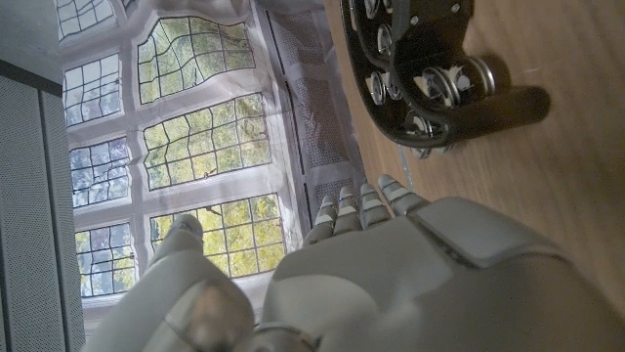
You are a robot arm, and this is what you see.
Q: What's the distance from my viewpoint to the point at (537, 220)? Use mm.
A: 119
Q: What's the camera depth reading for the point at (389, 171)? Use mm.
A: 355
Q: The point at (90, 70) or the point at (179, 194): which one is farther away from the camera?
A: point at (90, 70)
